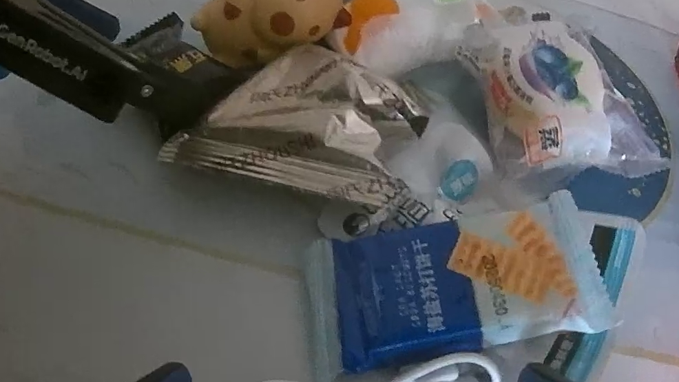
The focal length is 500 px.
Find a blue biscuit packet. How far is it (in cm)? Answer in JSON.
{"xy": [416, 294], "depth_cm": 15.2}
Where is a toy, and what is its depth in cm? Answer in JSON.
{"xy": [270, 12], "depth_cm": 21.4}
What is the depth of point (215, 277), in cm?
17.7
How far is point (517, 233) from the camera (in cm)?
15.8
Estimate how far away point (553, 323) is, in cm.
14.5
